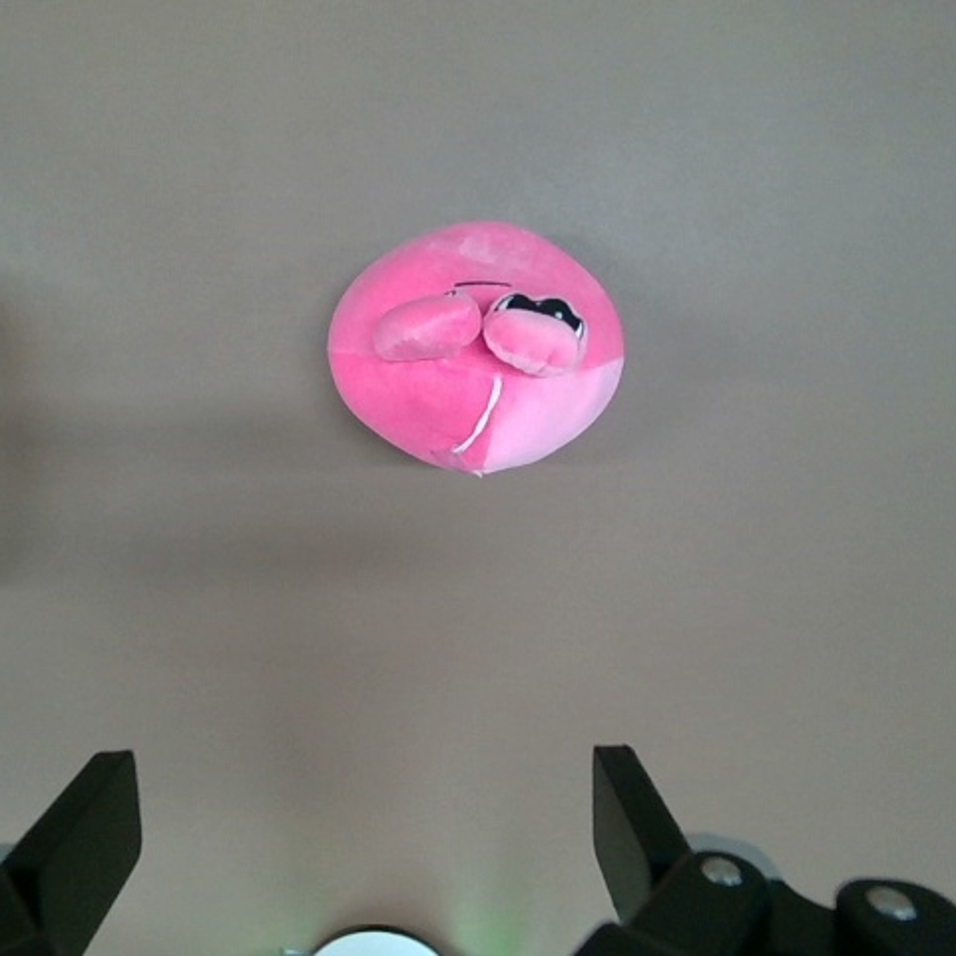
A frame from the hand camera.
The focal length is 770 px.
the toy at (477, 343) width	16.3 cm.
